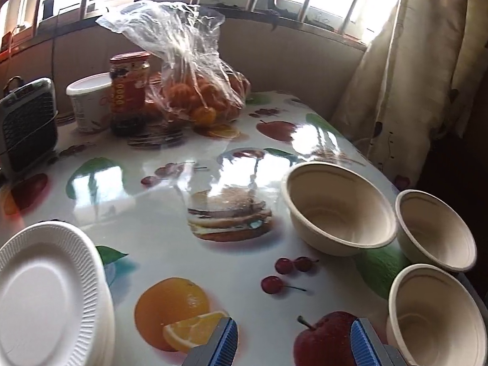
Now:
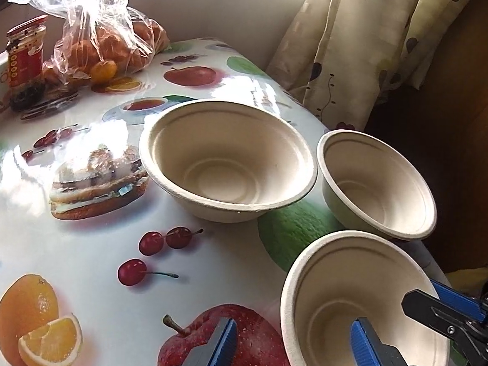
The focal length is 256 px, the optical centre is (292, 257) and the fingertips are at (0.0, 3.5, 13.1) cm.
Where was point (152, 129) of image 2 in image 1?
[287, 183]
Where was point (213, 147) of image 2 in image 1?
[323, 199]
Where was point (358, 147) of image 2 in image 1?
[421, 203]
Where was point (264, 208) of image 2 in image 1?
[365, 247]
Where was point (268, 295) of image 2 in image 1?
[366, 307]
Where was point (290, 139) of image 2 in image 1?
[377, 198]
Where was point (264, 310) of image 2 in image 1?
[364, 317]
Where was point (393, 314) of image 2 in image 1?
[449, 325]
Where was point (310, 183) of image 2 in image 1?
[395, 230]
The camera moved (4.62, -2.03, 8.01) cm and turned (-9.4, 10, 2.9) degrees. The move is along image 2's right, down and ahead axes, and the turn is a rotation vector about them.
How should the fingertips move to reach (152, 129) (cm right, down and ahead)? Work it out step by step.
In image 1: (287, 183)
Lens distortion: too large to triangulate
Depth by eye: about 14.3 cm
Right of the camera: about -9.7 cm
Down from the camera: about -8.9 cm
From the fingertips = (right, down, depth) - fingertips = (-9.7, -8.9, 14.3) - (0.0, 3.5, 13.1) = (-9.7, -12.4, 1.2) cm
If I closed now, would that point be between the fingertips? no
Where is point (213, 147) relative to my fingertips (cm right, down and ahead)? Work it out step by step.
In image 1: (323, 199)
Lens distortion: too large to triangulate
Depth by eye: about 20.3 cm
Right of the camera: about -6.9 cm
Down from the camera: about -9.7 cm
From the fingertips = (right, down, depth) - fingertips = (-6.9, -9.7, 20.3) - (0.0, 3.5, 13.1) = (-6.9, -13.2, 7.2) cm
If I closed now, would that point be between the fingertips? no
